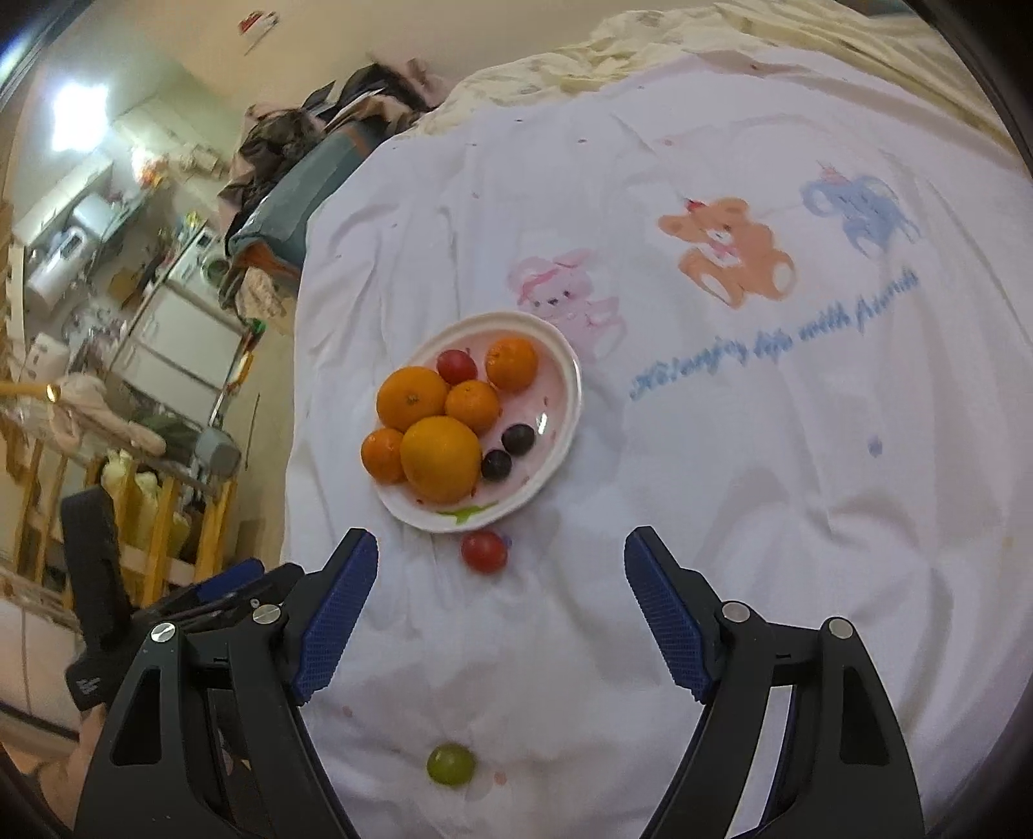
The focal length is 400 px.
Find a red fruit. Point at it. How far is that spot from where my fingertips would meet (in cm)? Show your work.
Where the fingertips would meet: pixel (504, 539), depth ≈ 12.9 cm
Red fruit: pixel (482, 548), depth ≈ 25.7 cm
Ahead = object depth − fingertip depth = 25.7 − 12.9 = 12.8 cm
Right of the fingertips ≈ -1.4 cm
Down from the fingertips ≈ 4.3 cm
Total distance = √(ahead² + right² + down²) = √(12.8² + (-1.4)² + 4.3²) = 13.6 cm
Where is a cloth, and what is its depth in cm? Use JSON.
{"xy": [808, 394], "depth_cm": 20.3}
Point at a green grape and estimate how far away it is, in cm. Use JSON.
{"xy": [450, 764], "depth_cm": 18.3}
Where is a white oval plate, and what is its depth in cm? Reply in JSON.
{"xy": [550, 406], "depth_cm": 30.8}
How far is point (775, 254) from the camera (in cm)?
24.5
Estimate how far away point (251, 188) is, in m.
0.669
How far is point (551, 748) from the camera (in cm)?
17.5
